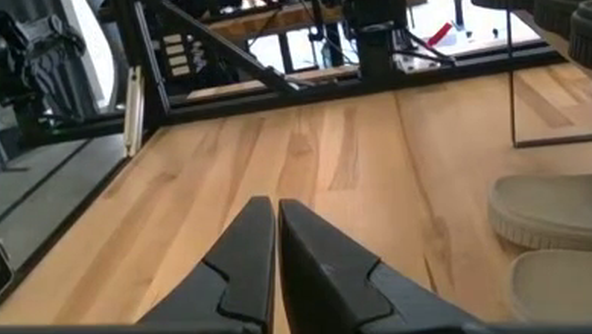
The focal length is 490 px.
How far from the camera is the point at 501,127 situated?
549 millimetres

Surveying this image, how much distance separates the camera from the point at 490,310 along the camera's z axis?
0.322m

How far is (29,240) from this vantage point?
49.7 cm

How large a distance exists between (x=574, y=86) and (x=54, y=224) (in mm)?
623

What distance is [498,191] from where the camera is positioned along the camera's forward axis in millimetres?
400

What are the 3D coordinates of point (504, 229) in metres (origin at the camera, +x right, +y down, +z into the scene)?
(0.148, 0.044, 0.378)

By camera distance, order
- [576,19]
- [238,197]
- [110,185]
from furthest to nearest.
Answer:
[110,185] > [238,197] > [576,19]

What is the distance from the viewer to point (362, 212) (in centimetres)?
44.4

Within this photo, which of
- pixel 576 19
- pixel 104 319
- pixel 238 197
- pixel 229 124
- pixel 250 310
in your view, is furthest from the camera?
pixel 229 124

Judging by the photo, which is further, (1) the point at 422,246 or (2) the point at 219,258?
(1) the point at 422,246

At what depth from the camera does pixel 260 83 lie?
80.5cm

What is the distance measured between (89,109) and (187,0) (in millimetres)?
820

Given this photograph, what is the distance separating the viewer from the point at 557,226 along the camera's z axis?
13.89 inches

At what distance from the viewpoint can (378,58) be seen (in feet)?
2.339

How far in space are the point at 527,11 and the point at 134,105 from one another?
1.719 feet

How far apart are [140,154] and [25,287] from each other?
0.940ft

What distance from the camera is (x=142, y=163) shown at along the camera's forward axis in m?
0.641

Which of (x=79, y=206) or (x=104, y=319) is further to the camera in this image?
(x=79, y=206)

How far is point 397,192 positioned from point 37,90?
0.621 m

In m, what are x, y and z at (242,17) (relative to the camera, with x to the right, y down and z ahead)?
(-0.172, -0.479, 1.552)

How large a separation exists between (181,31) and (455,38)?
41.7 cm

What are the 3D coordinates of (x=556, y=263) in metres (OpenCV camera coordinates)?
(0.169, 0.062, 0.349)

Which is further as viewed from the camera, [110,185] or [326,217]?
[110,185]
